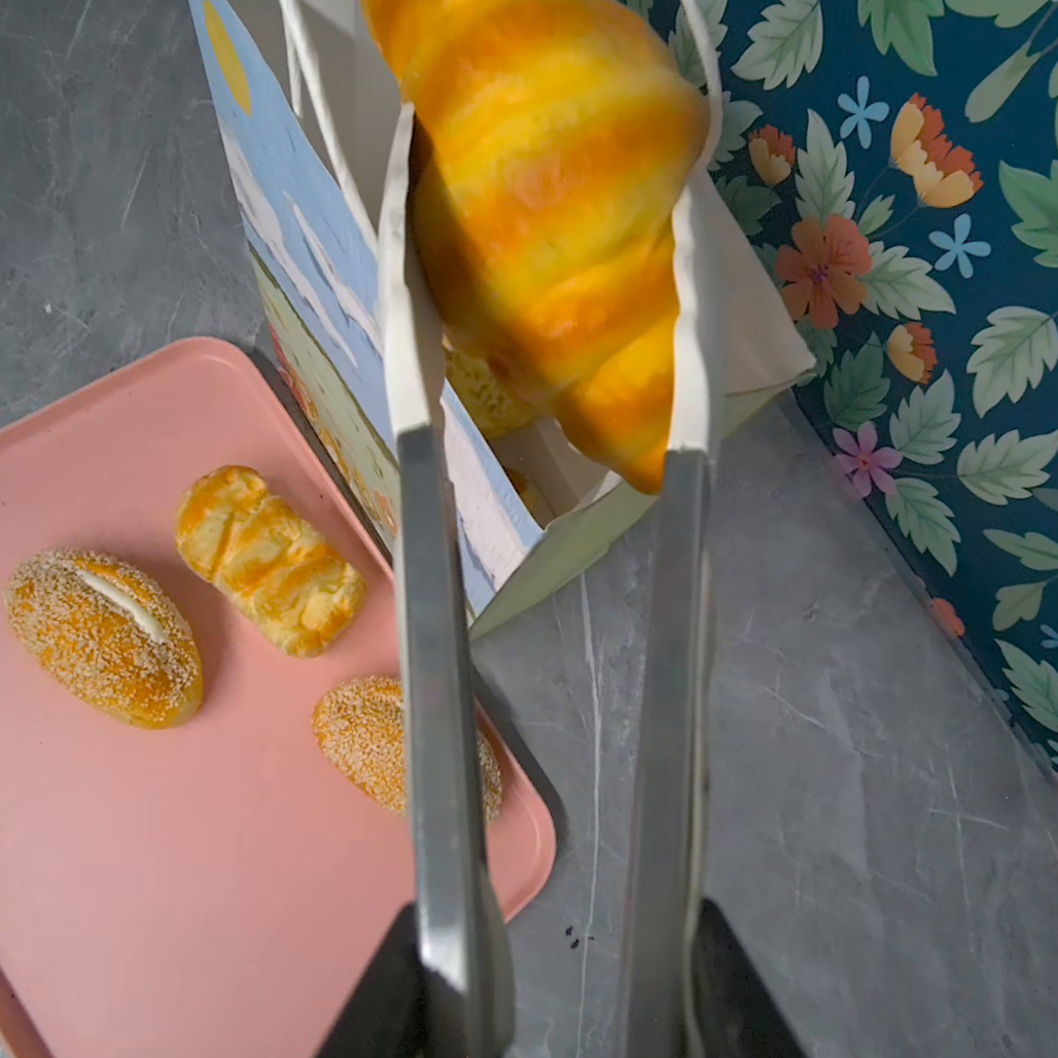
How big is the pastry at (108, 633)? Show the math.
True size ≈ 11.2 cm
Endpoints: (32, 557), (191, 716)
Size in pixels = √((191 - 32)² + (716 - 557)²) = 225 px
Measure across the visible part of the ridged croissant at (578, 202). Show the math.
True size ≈ 4.4 cm
Endpoints: (413, 238), (684, 180)
Size in pixels = √((684 - 413)² + (238 - 180)²) = 277 px
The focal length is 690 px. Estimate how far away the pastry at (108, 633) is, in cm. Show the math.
Depth = focal length · true size / size in pixels = 690 · 11.2 / 225 = 34.3 cm
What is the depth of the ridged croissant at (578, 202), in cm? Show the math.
Depth = focal length · true size / size in pixels = 690 · 4.4 / 277 = 11.0 cm
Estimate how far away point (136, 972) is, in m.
0.36
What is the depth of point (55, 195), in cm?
45.0
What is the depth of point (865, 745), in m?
0.49
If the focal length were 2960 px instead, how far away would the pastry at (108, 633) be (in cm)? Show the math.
Depth = focal length · true size / size in pixels = 2960 · 11.2 / 225 = 147.3 cm
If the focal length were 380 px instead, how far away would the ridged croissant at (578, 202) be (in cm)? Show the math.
Depth = focal length · true size / size in pixels = 380 · 4.4 / 277 = 6.0 cm
